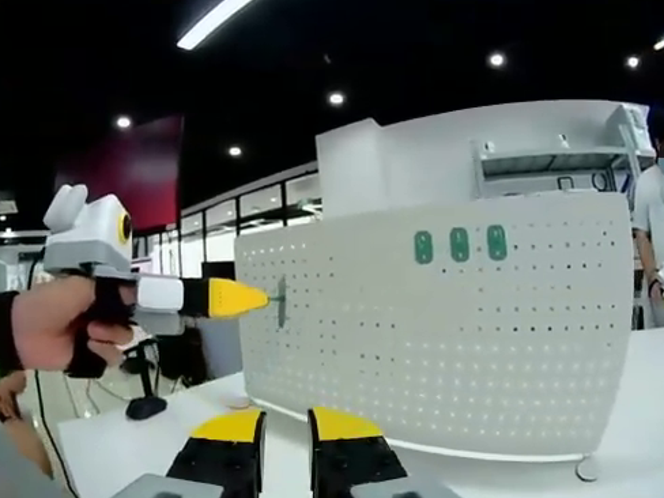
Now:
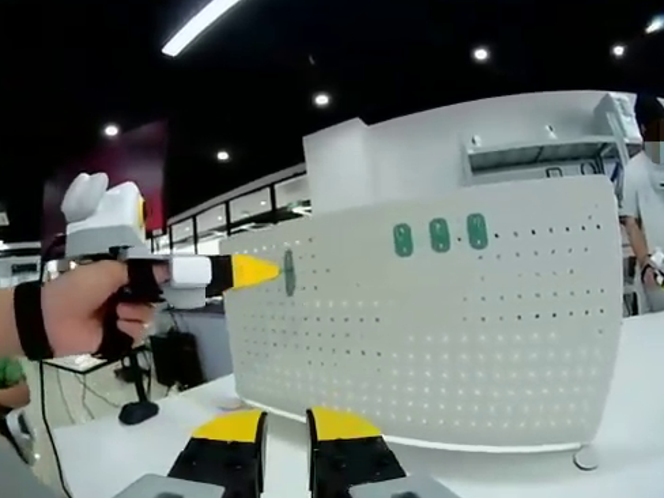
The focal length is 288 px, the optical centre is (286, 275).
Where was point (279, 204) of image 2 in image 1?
[290, 201]
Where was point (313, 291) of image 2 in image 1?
[324, 295]
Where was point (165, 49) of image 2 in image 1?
[180, 43]
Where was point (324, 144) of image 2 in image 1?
[336, 144]
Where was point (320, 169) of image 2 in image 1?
[331, 169]
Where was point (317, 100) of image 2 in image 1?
[332, 98]
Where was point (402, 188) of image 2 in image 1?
[413, 191]
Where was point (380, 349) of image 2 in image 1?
[393, 354]
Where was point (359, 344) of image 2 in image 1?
[373, 349]
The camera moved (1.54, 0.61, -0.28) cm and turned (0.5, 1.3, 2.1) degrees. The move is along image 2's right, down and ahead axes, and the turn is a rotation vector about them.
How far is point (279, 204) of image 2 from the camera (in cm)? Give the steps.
In image 1: (290, 201)
Lens distortion: small
With the camera's turn undone = (290, 201) rotated by (-0.5, -1.3, -2.1) degrees = (281, 204)
Parallax in x = 281 - 279 = 2 px, too small to triangulate
Depth ~ 418.5 cm
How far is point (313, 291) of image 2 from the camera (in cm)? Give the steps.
In image 1: (324, 295)
Lens distortion: small
With the camera's turn undone = (324, 295) rotated by (-0.5, -1.3, -2.1) degrees = (318, 296)
Parallax in x = 318 - 313 = 5 px, too small to triangulate
Depth ~ 47.0 cm
